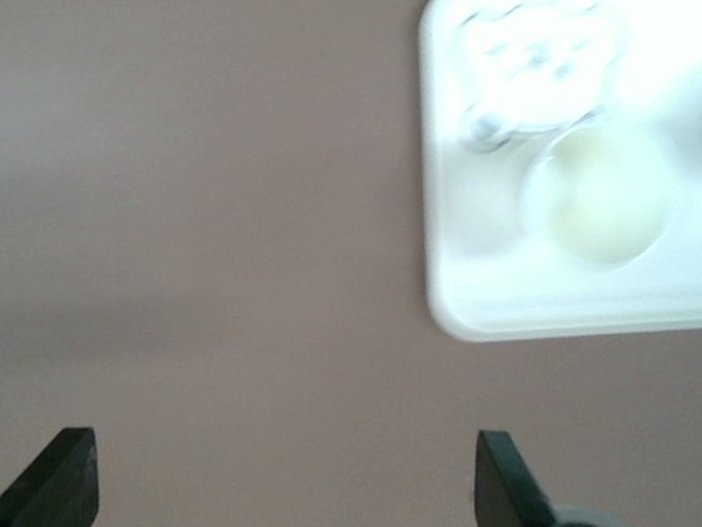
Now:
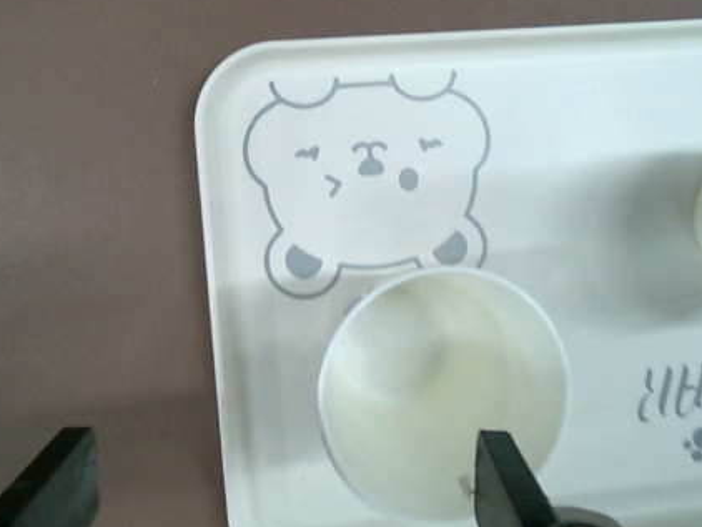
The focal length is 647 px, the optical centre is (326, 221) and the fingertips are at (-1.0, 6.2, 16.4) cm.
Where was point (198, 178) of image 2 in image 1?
[419, 69]
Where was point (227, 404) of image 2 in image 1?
[434, 222]
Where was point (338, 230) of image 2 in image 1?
[511, 105]
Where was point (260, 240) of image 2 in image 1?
[457, 112]
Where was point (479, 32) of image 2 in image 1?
out of view
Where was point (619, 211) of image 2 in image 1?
out of view
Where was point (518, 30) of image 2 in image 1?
out of view
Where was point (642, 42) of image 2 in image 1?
out of view
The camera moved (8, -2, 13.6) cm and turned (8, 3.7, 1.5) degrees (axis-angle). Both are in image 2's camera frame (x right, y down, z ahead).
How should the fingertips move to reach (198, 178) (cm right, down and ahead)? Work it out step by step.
Same point in image 1: (419, 69)
Lens distortion: small
Corrected for the turn = (419, 69) rotated by (-8, -3.7, -1.5) degrees = (372, 161)
Disparity in x = 372 - 198 = 174 px
Pixels from centre = 372 - 326 = 46 px
Depth = (focal length * move right - pixels from centre * move ahead) / disparity = (647 * 8 - 46 * 13.6) / 174 = (5176 - 625.6) / 174 = 4550.4 / 174 = 26.2 cm
Right of the camera = (x - centre x) * depth / focal length = (198 - 326) * 26.2 / 647 = -5.2 cm
Down from the camera = (y - centre y) * depth / focal length = (178 - 221) * 26.2 / 647 = -1.7 cm
From the fingertips = (right, down, depth) - fingertips = (-5.2, -1.7, 26.2) - (-1.0, 6.2, 16.4) = (-4.2, -7.9, 9.8) cm
If I closed now, would that point be between the fingertips? no
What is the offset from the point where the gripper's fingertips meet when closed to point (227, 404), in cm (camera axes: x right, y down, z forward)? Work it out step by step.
Same point in image 1: (434, 222)
Lens distortion: small
Corrected for the turn = (434, 222) rotated by (-8, -3.7, -1.5) degrees = (393, 310)
Disparity in x = 393 - 227 = 166 px
Pixels from centre = 393 - 326 = 67 px
Depth = (focal length * move right - pixels from centre * move ahead) / disparity = (647 * 8 - 67 * 13.6) / 166 = (5176 - 911.2) / 166 = 4264.8 / 166 = 25.7 cm
Right of the camera = (x - centre x) * depth / focal length = (227 - 326) * 25.7 / 647 = -3.9 cm
Down from the camera = (y - centre y) * depth / focal length = (404 - 221) * 25.7 / 647 = 7.3 cm
From the fingertips = (right, down, depth) - fingertips = (-3.9, 7.3, 25.7) - (-1.0, 6.2, 16.4) = (-2.9, 1.1, 9.3) cm
If I closed now, would that point be between the fingertips? no
